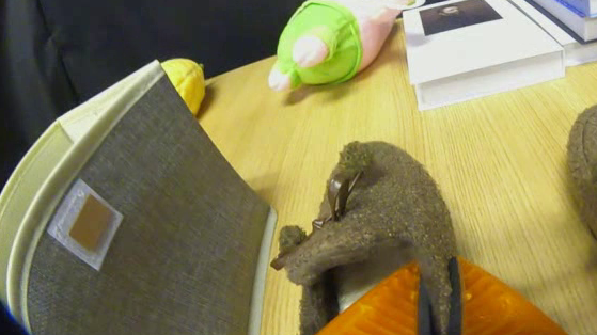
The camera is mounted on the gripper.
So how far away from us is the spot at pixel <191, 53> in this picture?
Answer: 810 mm
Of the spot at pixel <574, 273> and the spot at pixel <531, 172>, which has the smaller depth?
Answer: the spot at pixel <574, 273>
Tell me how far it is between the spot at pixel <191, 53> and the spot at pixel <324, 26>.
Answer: 548 mm
